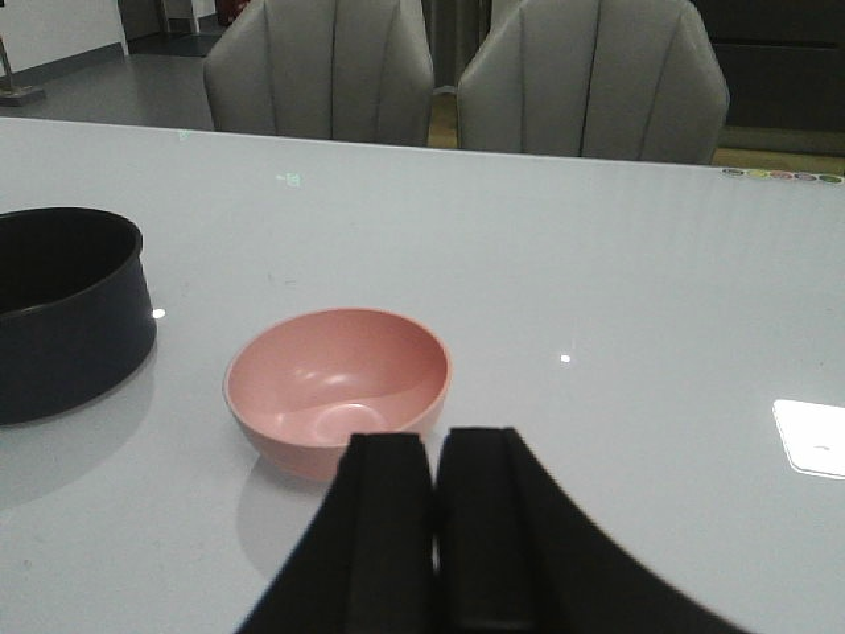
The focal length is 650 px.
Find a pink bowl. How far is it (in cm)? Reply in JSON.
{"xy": [339, 387], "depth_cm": 44.1}
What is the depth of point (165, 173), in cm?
82.5
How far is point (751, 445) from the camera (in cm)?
41.4
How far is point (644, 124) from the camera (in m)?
1.195
